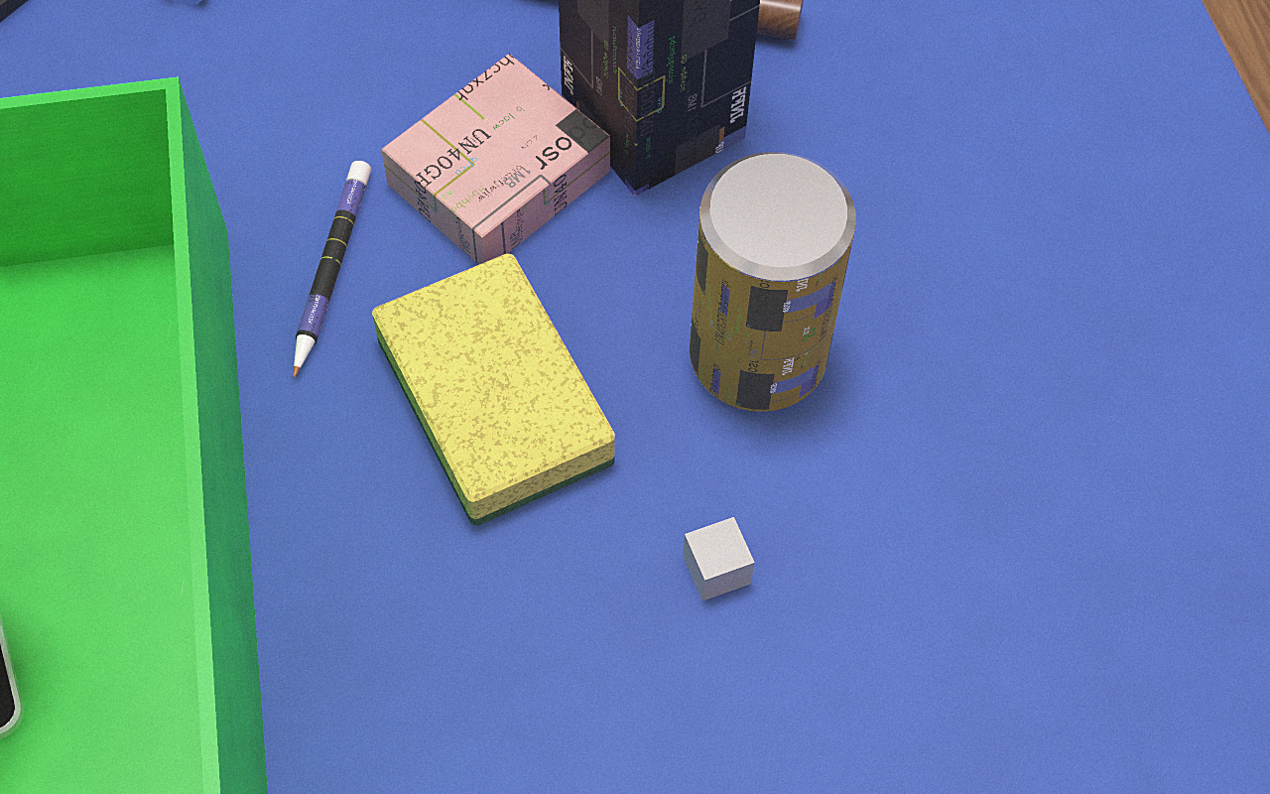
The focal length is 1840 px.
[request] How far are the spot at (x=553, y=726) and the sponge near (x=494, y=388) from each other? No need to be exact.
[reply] 156 millimeters
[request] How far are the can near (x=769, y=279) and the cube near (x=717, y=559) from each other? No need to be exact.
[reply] 128 millimeters
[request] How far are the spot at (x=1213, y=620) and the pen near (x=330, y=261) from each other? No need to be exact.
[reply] 443 millimeters
